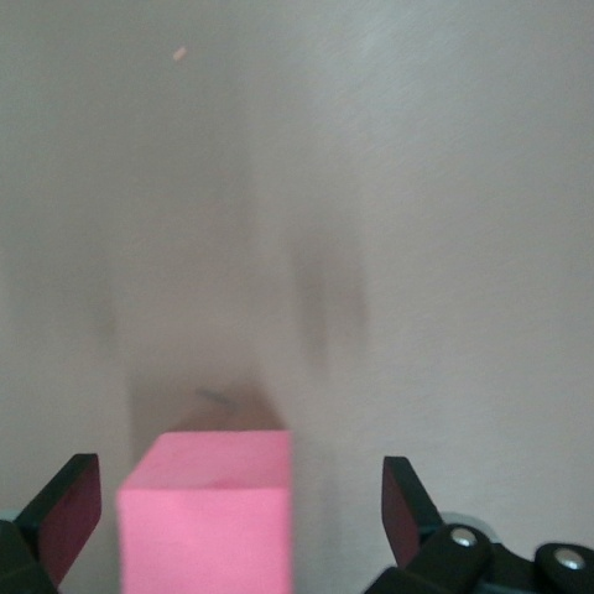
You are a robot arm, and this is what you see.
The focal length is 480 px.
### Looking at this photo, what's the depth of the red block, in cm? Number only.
16.5

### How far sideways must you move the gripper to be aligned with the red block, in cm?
left by 1.2

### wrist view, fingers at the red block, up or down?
down

